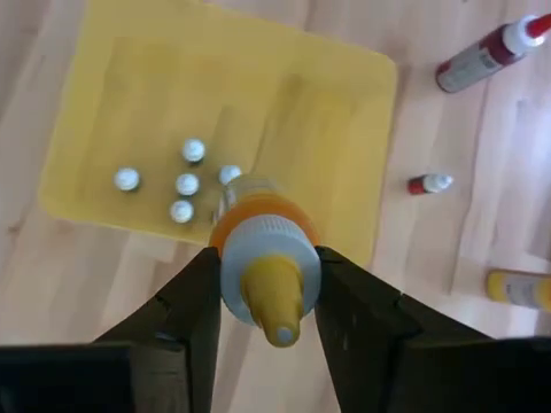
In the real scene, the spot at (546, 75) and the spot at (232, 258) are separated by 50.8 cm, point to point.
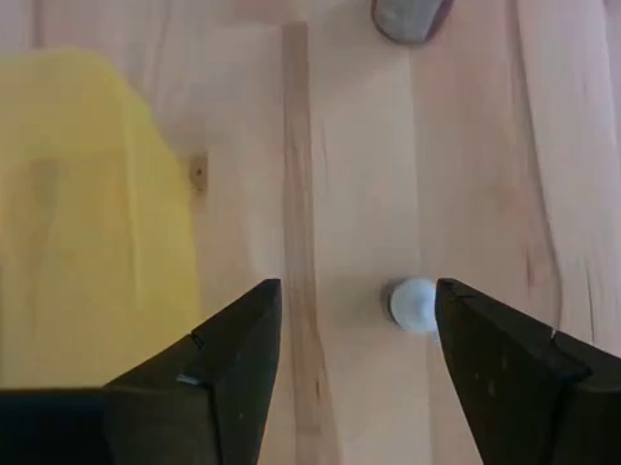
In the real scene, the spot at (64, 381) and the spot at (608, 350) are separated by 22.2 cm, point to point.
